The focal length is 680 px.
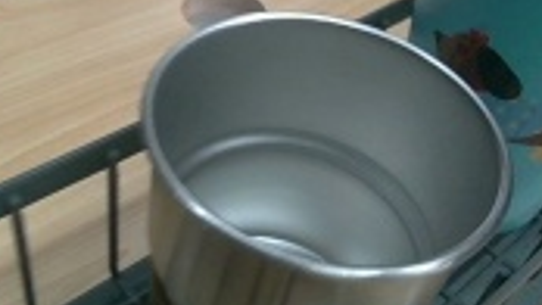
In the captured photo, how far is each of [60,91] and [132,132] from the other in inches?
6.53

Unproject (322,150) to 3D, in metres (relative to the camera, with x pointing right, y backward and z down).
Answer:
(0.014, -0.186, -0.001)

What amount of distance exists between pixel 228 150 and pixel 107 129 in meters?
0.14

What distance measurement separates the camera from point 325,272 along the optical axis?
0.387ft

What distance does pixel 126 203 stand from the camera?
0.931 feet

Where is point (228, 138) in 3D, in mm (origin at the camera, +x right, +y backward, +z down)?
(-12, -181, -4)

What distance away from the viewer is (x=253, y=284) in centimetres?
12.6

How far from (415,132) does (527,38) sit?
1.49 inches

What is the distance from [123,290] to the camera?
21.0 cm

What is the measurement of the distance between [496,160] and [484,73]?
5.0 centimetres

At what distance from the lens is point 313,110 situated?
182mm

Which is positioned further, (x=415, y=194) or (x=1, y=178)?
(x=1, y=178)

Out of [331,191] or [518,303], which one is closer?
[331,191]

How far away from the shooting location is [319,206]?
18.9 centimetres

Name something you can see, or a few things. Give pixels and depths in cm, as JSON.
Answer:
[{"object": "steel cup", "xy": [319, 222], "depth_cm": 19.0}]

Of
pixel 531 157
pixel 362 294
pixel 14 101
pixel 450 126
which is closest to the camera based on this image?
pixel 362 294

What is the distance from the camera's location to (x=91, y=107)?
320 mm

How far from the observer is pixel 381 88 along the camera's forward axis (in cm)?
17.5
